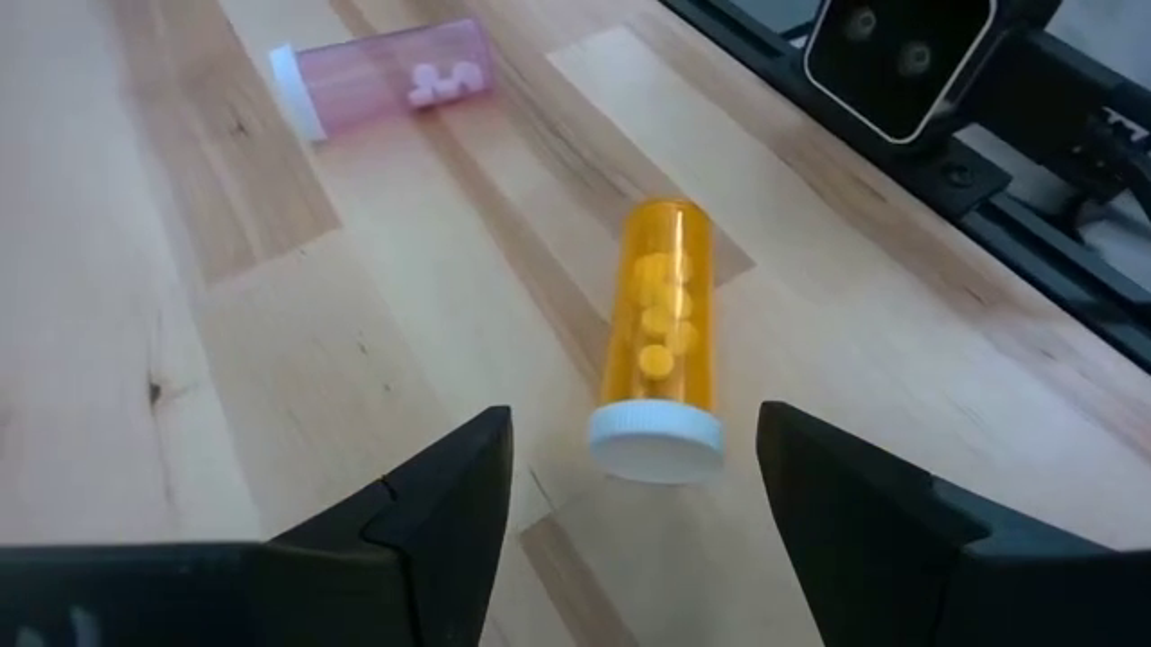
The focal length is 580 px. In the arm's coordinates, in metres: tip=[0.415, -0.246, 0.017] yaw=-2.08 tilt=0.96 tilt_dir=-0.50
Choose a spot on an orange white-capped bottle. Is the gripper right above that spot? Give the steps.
Orange white-capped bottle: at (657, 430)
Spot straight below the gripper: (635, 431)
Offset right in the picture ≈ 0.004 m
Offset up in the picture ≈ 0.000 m
Picture right, in the arm's axes = (cos(yaw), sin(yaw)) = (cos(-2.08), sin(-2.08)) = (-0.487, -0.873)
Picture up, in the arm's axes = (-sin(yaw), cos(yaw)) = (0.873, -0.487)
Move = offset right · picture right + offset up · picture up = 0.004 · (-0.487, -0.873) + 0.000 · (0.873, -0.487) = (-0.002, -0.003) m
Target = tip + move = (0.415, -0.246) + (-0.002, -0.003) = (0.413, -0.249) m
Distance to move = √((-0.002)² + (-0.003)²) = 0.004 m
Lined up (within 0.02 m)? 0.004 < 0.02, so yes
